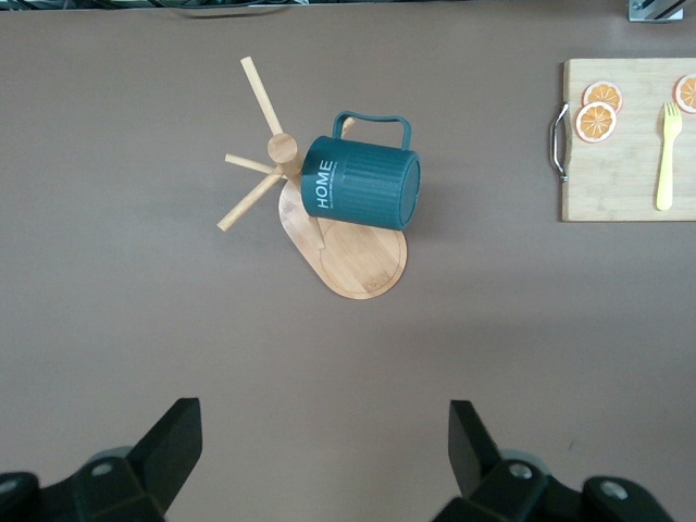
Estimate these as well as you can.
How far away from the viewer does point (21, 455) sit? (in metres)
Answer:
About 0.64 metres.
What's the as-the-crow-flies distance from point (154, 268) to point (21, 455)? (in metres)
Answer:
About 0.35 metres.
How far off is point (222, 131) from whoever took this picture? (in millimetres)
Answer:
About 622 millimetres.
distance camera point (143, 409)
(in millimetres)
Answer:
About 639 millimetres.
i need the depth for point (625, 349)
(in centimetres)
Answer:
About 65 centimetres.
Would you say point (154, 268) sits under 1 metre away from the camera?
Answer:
Yes.
